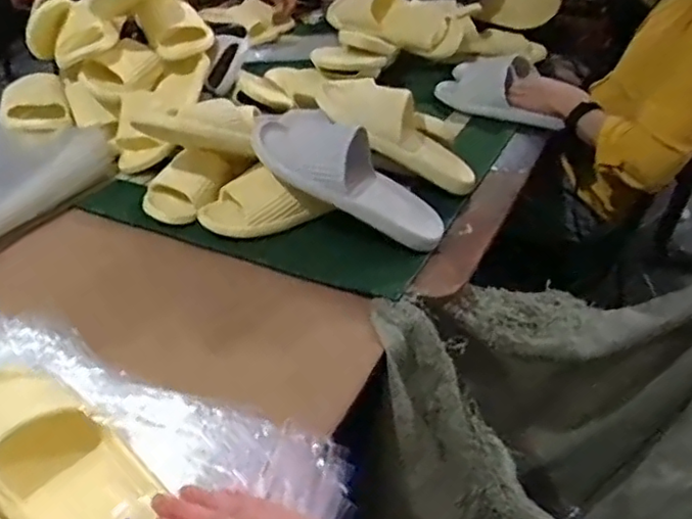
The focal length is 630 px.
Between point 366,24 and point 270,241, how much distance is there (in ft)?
2.47

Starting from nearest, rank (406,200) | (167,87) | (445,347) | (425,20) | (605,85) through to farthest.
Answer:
1. (445,347)
2. (406,200)
3. (167,87)
4. (605,85)
5. (425,20)

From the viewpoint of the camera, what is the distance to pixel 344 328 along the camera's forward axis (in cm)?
74.3

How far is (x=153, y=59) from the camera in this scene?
3.501ft

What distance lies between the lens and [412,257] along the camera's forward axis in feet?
2.69

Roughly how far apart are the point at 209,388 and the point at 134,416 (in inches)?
8.75

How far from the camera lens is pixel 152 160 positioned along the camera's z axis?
102.0 centimetres

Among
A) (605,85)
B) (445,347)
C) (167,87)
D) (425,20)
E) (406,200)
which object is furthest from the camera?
(425,20)

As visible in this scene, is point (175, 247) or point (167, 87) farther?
point (167, 87)

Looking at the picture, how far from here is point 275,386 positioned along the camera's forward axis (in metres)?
0.76

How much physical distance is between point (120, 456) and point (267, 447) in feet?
0.41

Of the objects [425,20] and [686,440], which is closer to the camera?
[686,440]

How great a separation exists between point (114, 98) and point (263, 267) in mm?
481

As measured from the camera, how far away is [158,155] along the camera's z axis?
1012mm

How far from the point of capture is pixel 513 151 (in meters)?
1.12

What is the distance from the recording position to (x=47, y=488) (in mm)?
507

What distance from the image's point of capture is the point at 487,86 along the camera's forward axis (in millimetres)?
1236

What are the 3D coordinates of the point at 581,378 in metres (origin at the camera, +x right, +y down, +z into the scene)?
(0.372, 0.188, 0.988)

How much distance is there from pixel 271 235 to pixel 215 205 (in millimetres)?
98

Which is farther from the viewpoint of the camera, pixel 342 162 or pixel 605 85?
pixel 605 85

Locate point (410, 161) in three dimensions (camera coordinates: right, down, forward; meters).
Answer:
(0.095, -0.144, 0.925)

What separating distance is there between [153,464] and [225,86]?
0.74 metres

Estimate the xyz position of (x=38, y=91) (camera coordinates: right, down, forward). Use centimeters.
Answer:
(-52.4, -28.7, 108.3)
